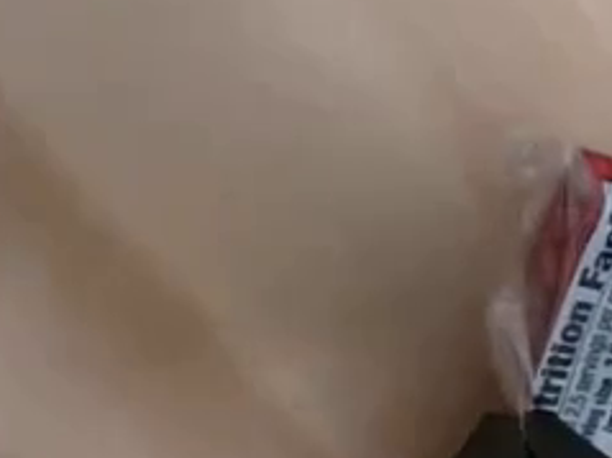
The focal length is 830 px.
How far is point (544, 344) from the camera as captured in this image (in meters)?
0.11

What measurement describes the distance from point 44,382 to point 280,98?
0.05m

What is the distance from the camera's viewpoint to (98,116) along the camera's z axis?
10.2cm

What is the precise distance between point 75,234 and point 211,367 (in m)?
0.03

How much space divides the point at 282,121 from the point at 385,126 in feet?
0.04

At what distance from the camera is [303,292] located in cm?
11.4

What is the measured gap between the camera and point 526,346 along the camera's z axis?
11.7 cm

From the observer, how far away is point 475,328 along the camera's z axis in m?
0.12

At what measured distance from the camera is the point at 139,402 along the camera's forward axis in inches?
4.45

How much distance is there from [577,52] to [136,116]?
0.06 meters

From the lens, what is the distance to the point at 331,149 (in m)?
0.11

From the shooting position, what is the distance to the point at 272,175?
0.357ft

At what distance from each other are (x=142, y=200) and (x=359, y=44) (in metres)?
0.03

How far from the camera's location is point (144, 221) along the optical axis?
0.11 metres

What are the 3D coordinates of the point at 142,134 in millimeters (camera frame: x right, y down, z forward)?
(-19, -11, 104)

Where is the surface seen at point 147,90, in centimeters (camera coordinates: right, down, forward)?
(-1.8, -1.6, 10.3)

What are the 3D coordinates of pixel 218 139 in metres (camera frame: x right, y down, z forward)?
(-0.010, -0.011, 0.106)

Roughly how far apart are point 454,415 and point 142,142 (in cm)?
6.1
